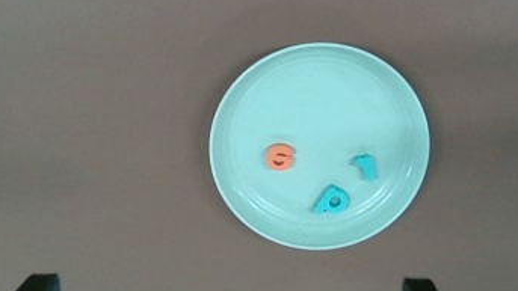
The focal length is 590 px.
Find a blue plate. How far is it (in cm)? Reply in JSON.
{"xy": [329, 103], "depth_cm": 53.8}
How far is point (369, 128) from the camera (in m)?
0.543
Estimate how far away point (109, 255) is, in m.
0.582
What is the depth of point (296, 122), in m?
0.543
